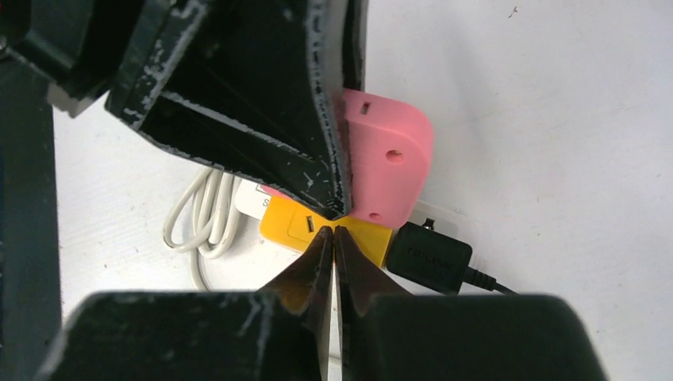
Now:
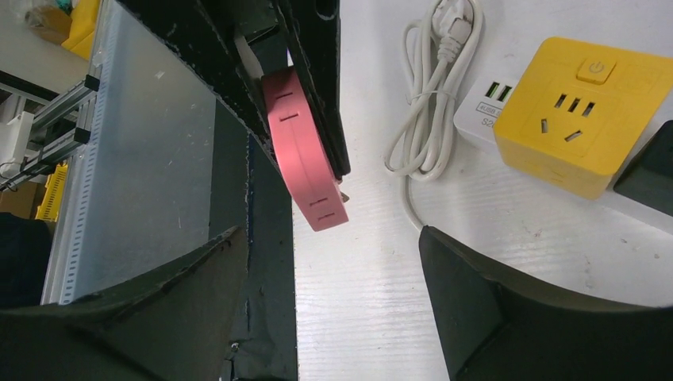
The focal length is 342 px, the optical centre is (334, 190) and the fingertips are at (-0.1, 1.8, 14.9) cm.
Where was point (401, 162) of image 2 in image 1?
[186, 234]
